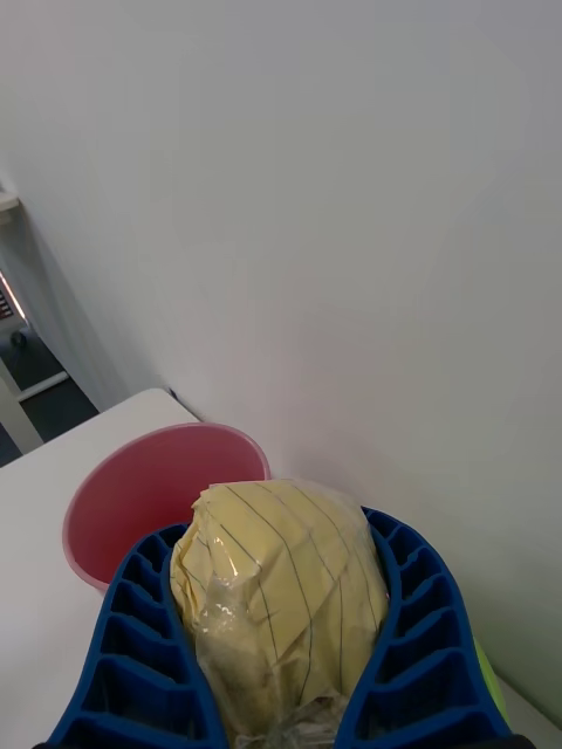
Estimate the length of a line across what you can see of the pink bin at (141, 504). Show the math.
True size ≈ 16.7 cm
Edge pixels: (65, 551), (240, 432)
Apparent size = sqrt((240 - 65)^2 + (551 - 432)^2) = 212 px
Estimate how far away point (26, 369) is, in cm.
289.3
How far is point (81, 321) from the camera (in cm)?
134.6
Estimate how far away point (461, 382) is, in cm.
30.4
